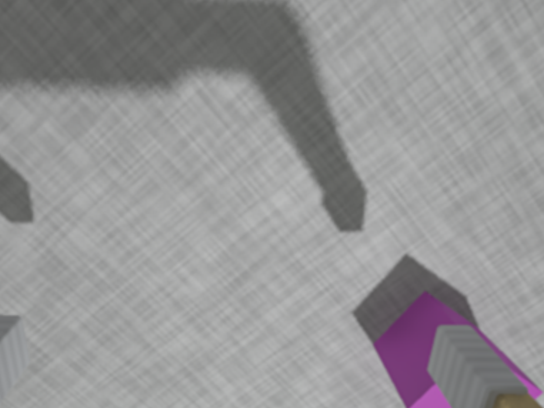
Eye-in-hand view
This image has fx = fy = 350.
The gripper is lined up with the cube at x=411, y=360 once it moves 5.9cm right and 2.7cm down.
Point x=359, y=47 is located 9.2cm from the end effector's fingertips.
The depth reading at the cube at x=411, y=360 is 11.8cm.
